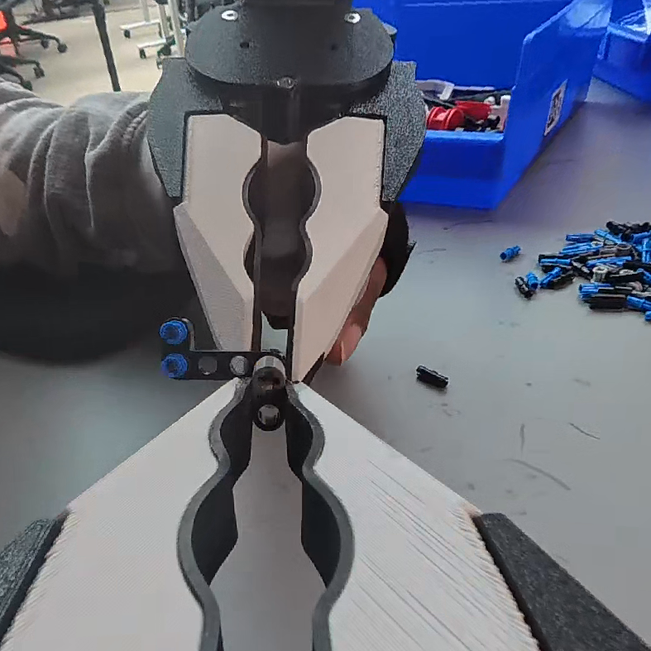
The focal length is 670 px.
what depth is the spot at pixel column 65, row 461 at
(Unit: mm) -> 286
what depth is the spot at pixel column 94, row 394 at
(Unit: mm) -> 331
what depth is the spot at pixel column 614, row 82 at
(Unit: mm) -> 697
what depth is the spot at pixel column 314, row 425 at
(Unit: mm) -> 118
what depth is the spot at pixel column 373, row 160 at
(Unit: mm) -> 226
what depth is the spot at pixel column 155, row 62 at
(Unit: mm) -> 4333
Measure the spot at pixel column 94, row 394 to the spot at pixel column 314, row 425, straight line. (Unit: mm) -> 244
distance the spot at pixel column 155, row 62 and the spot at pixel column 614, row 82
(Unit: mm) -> 4079
